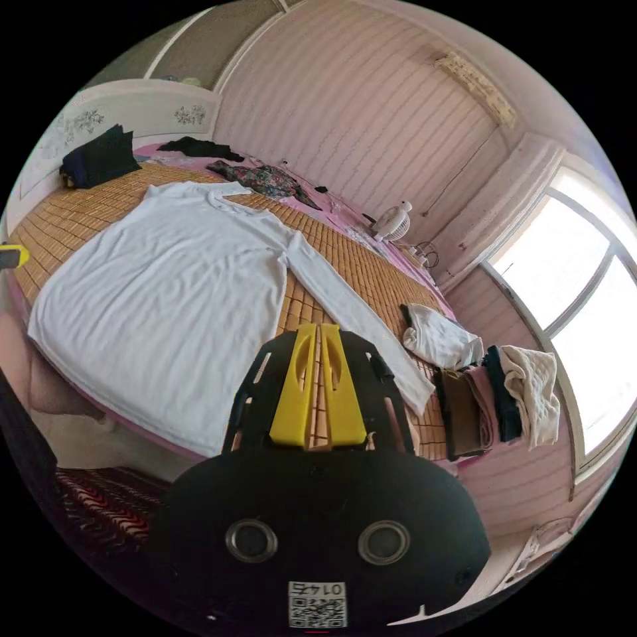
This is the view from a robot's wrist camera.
Does the camera see the point at (x=440, y=307) from a shorter distance than the point at (x=338, y=314)? True or false?
=> False.
what is distance between the point at (x=464, y=262) and the point at (x=289, y=255)
=> 66.1 in.
What distance separates the point at (x=464, y=262) from the camera?
=> 51.4 in.
how far away is the point at (x=217, y=234) from the point at (x=185, y=400)
=> 15.2 in.
Distance between the point at (x=436, y=256) and the point at (x=440, y=307) please
=> 41.6 in.
Depth reading at the point at (x=436, y=256)?
=> 62.1 in.
